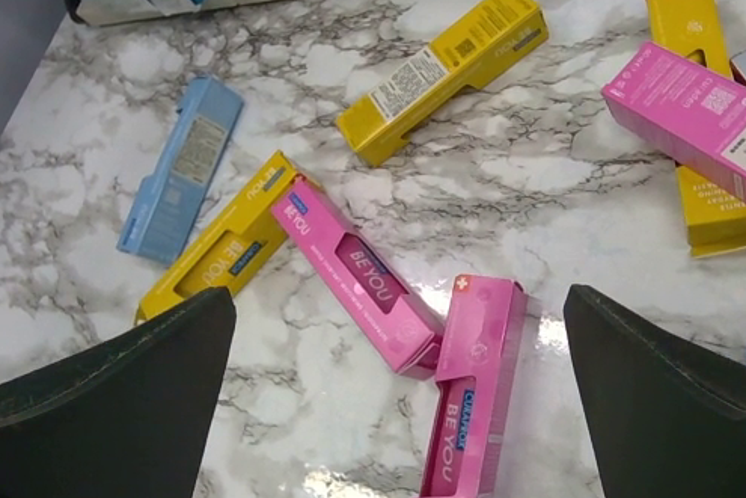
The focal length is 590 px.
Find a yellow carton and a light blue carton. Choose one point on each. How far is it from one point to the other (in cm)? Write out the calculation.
Yellow carton: at (504, 26), depth ~ 39.4 cm
Light blue carton: at (169, 196), depth ~ 48.1 cm
Difference in the image plane ~ 28.3 cm
Depth difference = 48.1 - 39.4 = 8.7 cm
Distance = sqrt(difference in the image plane**2 + depth difference**2) = sqrt(28.3**2 + 8.7**2) = 29.6 cm
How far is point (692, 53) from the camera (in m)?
0.331
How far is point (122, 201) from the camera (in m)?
0.557
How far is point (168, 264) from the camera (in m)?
0.486
